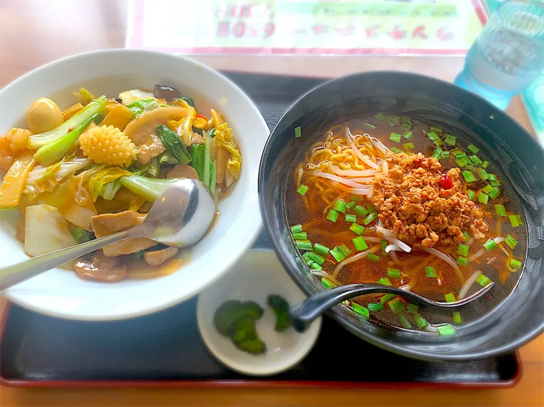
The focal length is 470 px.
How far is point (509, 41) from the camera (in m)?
0.466
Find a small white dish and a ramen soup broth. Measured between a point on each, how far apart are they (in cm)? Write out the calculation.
Small white dish: at (255, 289), depth ≈ 38.4 cm
Ramen soup broth: at (416, 258), depth ≈ 36.2 cm
Difference in the image plane ≈ 12.8 cm
Depth difference = 38.4 - 36.2 = 2.2 cm
Distance = sqrt(difference in the image plane^2 + depth difference^2) = sqrt(12.8^2 + 2.2^2) = 13.0 cm
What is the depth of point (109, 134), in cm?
36.4
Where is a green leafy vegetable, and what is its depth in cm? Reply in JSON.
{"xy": [68, 124], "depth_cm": 38.9}
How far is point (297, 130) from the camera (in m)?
0.387
